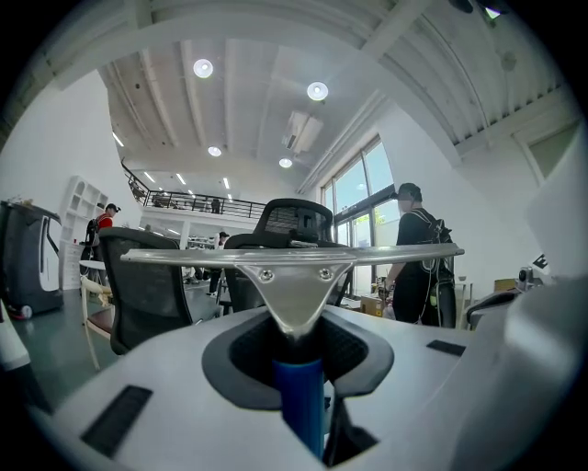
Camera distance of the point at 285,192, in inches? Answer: 248.2in
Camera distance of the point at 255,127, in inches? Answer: 172.1in
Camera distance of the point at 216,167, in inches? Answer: 204.8in
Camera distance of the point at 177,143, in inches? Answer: 169.7in
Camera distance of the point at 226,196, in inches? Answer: 224.6in
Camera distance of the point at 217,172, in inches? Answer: 205.8in
